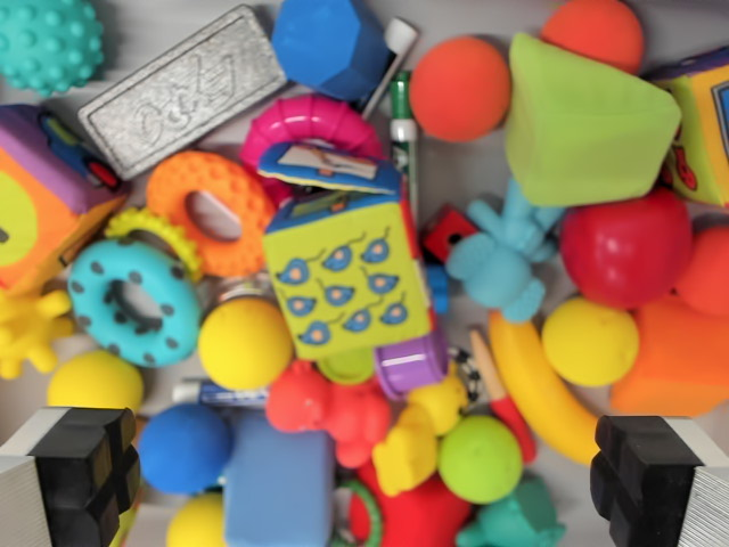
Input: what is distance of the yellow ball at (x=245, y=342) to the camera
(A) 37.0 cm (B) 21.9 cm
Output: (A) 37.0 cm
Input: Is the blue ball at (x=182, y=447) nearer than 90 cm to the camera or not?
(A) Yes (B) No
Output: (A) Yes
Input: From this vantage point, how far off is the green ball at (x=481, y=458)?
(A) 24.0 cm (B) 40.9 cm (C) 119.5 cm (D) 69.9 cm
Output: (B) 40.9 cm
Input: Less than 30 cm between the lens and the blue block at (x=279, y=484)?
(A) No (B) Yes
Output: (A) No
